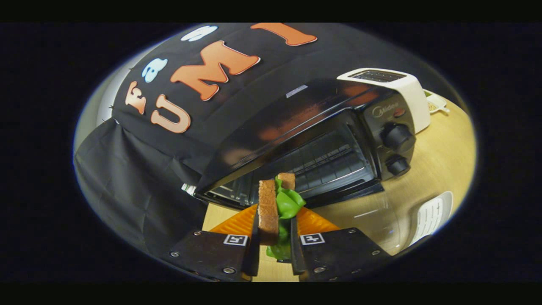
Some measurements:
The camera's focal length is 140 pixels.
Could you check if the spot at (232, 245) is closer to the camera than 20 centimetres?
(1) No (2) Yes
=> (2) Yes
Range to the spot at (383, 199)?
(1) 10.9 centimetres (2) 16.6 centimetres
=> (2) 16.6 centimetres
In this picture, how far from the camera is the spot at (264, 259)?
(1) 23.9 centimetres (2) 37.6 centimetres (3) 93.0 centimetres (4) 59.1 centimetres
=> (1) 23.9 centimetres
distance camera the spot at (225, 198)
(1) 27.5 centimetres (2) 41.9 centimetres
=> (1) 27.5 centimetres
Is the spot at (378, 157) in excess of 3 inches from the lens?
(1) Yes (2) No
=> (1) Yes
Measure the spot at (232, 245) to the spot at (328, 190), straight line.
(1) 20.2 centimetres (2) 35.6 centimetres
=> (1) 20.2 centimetres
